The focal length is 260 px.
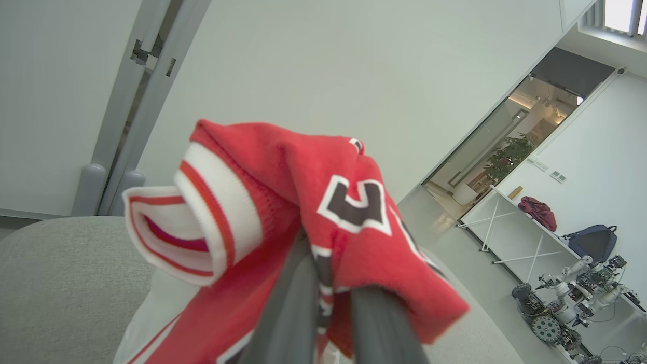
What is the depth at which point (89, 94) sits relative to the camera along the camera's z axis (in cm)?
43.1

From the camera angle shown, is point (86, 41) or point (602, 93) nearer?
point (86, 41)

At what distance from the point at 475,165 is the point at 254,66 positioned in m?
4.627

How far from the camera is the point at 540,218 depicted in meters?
2.946

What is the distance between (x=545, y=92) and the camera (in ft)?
12.121

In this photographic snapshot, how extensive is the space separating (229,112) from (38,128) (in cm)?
32.7

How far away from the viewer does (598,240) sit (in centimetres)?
248.8

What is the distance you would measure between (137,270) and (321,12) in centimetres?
53.2

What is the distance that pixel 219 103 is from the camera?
539 millimetres

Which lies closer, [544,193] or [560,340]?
[560,340]

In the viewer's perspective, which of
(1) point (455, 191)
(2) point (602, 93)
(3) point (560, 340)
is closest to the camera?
(3) point (560, 340)

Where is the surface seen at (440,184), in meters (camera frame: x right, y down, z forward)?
(2.170, 0.044, 4.698)

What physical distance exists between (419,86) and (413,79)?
0.040 metres

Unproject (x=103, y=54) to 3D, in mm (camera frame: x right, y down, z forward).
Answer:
(-362, -211, 405)

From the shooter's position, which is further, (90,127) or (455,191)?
(455,191)

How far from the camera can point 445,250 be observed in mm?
2693

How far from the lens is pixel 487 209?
358.0 cm

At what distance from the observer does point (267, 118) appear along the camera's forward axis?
1.997 feet

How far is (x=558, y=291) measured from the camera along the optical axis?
2.239 m

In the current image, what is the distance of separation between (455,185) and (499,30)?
4.337m

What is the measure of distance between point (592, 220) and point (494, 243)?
41.36 inches

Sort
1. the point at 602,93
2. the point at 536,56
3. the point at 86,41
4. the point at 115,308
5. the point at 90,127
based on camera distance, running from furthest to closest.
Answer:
1. the point at 602,93
2. the point at 536,56
3. the point at 90,127
4. the point at 86,41
5. the point at 115,308

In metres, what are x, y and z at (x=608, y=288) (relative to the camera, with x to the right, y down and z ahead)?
(2.426, 0.910, 2.033)
